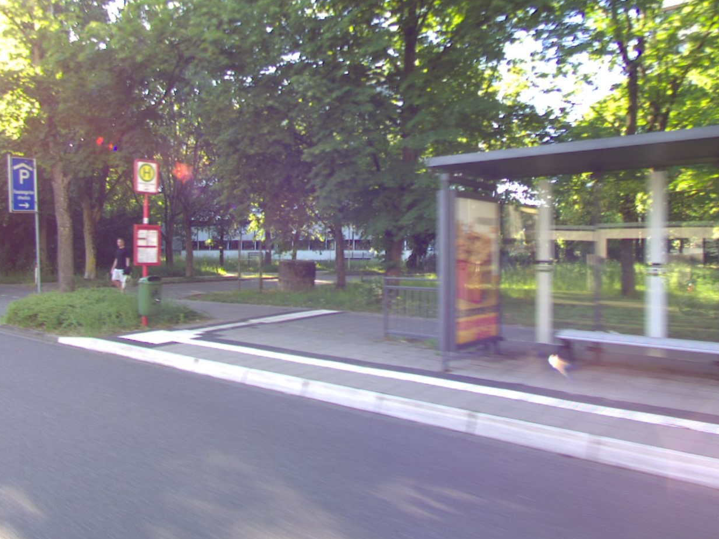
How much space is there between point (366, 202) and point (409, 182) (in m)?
2.13

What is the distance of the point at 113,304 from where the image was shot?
11972 millimetres

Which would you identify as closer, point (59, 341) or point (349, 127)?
point (59, 341)

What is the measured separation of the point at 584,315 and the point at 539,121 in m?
5.08

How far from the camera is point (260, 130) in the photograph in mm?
12842

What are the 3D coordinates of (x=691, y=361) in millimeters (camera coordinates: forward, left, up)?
(7560, -4066, -1088)

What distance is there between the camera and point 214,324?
1148 centimetres

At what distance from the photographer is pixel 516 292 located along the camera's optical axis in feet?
62.5

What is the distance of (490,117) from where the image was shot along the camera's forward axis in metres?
12.1

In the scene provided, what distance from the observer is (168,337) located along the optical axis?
9828mm

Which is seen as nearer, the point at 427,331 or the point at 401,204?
the point at 427,331

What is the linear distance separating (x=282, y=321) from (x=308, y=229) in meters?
5.87

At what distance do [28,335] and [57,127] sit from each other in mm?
5677

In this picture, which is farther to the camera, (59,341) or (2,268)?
(2,268)

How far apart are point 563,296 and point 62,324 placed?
13495 mm

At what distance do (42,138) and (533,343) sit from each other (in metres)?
11.0

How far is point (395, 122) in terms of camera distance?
14.3 m

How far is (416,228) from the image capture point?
43.1 feet

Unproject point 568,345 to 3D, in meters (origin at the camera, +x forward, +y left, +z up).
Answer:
(7.09, -2.44, -0.86)

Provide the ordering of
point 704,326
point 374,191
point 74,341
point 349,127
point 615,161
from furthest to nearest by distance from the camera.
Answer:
point 374,191 → point 349,127 → point 704,326 → point 74,341 → point 615,161

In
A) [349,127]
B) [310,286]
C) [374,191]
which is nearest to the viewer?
[349,127]

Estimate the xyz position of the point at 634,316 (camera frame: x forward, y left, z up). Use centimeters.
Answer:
(1201, -542, -89)

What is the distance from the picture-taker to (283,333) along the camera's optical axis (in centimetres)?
1019
